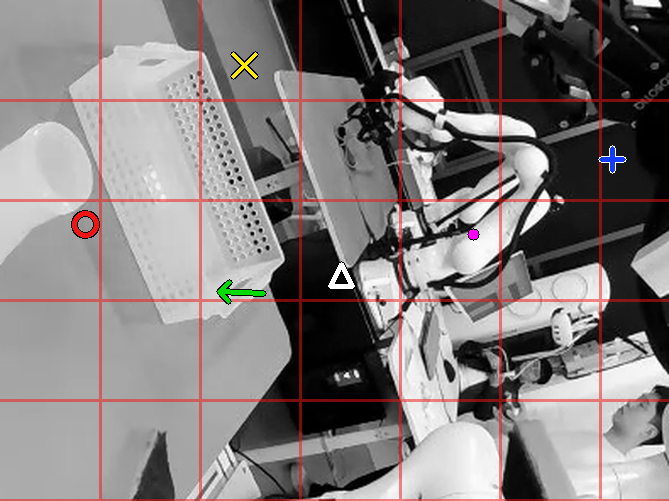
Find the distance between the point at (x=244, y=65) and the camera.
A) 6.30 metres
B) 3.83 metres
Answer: B
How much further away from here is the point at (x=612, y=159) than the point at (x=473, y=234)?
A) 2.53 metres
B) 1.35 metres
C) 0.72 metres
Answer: A
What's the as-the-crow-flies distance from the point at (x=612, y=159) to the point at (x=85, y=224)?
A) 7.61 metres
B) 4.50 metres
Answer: B
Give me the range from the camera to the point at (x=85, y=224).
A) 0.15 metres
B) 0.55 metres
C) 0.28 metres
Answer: B
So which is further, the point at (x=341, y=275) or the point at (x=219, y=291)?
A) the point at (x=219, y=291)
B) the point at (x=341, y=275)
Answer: B
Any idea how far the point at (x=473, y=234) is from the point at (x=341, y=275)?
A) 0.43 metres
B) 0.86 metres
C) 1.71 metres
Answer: A
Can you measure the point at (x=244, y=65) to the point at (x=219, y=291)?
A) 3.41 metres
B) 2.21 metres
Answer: A
